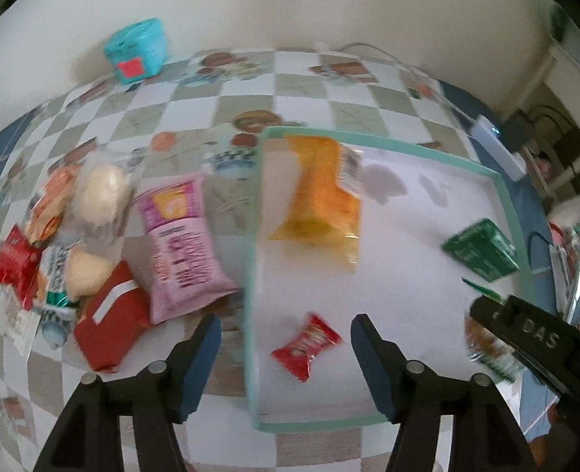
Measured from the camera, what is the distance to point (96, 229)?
0.599 ft

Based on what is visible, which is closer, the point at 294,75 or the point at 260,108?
the point at 260,108

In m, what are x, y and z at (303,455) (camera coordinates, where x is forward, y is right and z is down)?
(0.130, 0.011, 0.161)

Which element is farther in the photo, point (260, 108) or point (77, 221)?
point (260, 108)

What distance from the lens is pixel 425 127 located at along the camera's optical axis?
0.277 meters

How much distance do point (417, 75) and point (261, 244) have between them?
1.195 ft

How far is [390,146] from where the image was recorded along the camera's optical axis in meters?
0.223

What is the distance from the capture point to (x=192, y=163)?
0.219 metres

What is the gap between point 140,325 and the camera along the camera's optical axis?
14.2 centimetres

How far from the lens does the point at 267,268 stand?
18.4 centimetres

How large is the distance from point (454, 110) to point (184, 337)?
19.14 inches

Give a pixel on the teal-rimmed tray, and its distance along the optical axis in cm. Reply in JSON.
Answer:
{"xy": [255, 233], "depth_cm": 18.8}

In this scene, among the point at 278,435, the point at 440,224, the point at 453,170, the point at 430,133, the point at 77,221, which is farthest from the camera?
the point at 430,133

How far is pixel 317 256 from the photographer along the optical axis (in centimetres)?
19.1

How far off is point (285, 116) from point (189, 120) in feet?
0.352

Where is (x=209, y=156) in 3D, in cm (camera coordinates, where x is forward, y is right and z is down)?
(22.3, -7.7, -7.7)

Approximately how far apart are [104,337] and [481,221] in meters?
0.315

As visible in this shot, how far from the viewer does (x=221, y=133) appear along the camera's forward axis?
0.778ft
